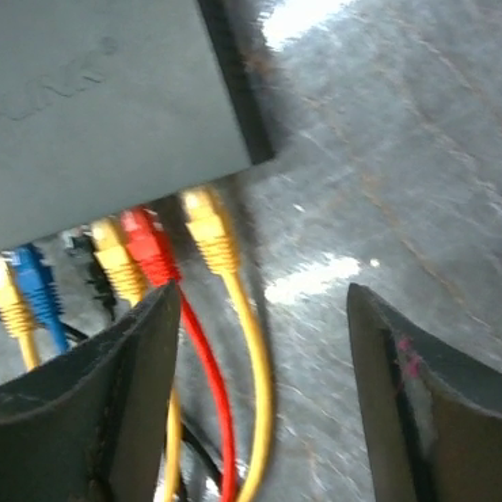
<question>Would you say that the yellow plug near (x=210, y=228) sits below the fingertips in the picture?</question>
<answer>No.</answer>
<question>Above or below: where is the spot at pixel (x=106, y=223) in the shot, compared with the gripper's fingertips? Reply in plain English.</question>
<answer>In the shot, the spot at pixel (x=106, y=223) is above the gripper's fingertips.</answer>
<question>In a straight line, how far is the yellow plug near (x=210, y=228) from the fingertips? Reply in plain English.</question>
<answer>The distance separating the yellow plug near (x=210, y=228) from the fingertips is 0.05 m.</answer>
